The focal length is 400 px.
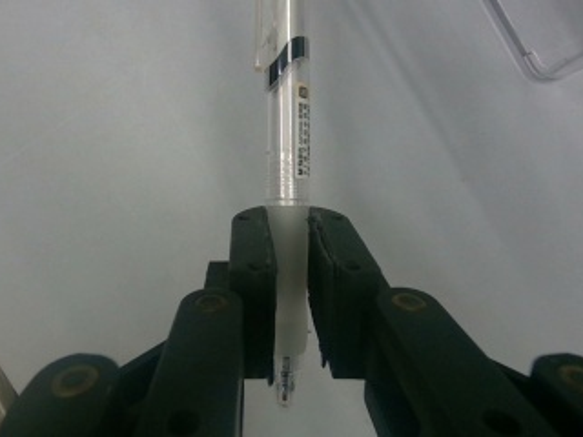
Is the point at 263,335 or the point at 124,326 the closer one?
the point at 263,335

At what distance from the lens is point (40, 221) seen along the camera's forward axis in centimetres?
15.2

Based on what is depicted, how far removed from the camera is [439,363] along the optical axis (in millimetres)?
58

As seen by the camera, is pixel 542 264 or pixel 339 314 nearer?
pixel 339 314

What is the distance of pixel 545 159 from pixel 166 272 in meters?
0.147

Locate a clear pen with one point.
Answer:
(286,137)

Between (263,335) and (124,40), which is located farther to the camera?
(124,40)

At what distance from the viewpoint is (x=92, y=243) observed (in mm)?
153

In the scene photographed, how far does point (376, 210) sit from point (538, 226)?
5.8 cm

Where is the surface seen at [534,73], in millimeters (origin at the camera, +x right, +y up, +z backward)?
(86, 51, -149)

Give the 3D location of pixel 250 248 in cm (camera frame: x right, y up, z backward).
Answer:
(-0.9, -0.6, -8.3)

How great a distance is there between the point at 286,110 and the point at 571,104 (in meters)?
0.117

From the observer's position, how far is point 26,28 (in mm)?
147

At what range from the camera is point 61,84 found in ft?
0.488

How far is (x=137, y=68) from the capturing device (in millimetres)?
149

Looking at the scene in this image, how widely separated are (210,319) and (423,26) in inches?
5.25

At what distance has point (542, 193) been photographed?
0.498ft

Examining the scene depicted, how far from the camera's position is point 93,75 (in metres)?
0.149
